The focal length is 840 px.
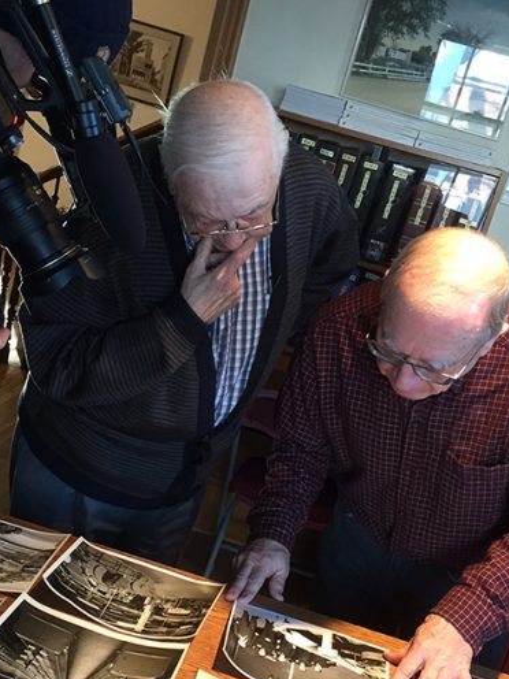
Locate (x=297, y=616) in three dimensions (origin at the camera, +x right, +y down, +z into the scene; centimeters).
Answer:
(6, 40, 120)

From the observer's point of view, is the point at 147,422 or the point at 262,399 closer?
the point at 147,422

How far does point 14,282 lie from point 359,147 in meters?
2.22

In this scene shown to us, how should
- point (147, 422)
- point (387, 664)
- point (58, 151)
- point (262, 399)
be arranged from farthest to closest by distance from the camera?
1. point (262, 399)
2. point (147, 422)
3. point (387, 664)
4. point (58, 151)

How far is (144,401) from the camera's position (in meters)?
1.35

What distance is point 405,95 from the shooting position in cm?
275

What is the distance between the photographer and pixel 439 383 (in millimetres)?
1265

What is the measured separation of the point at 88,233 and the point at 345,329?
0.45 m

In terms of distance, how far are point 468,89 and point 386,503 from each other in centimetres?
174

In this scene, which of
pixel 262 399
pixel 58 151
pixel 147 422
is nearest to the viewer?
pixel 58 151

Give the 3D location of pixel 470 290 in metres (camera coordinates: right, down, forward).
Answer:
(0.30, -0.07, 1.19)

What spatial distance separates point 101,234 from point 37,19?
0.48m

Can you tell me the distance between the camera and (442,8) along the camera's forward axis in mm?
2694

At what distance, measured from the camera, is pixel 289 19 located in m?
2.76

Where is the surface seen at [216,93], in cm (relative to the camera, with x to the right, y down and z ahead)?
(-5, -35, 123)

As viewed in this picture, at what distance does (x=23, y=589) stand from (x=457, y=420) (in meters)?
0.71

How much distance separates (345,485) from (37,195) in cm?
81

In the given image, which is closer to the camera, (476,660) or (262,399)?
(476,660)

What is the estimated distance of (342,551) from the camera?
151 cm

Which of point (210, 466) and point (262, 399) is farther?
point (262, 399)

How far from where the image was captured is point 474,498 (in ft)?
4.46

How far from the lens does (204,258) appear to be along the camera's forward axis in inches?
49.0

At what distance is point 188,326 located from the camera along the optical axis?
1236mm
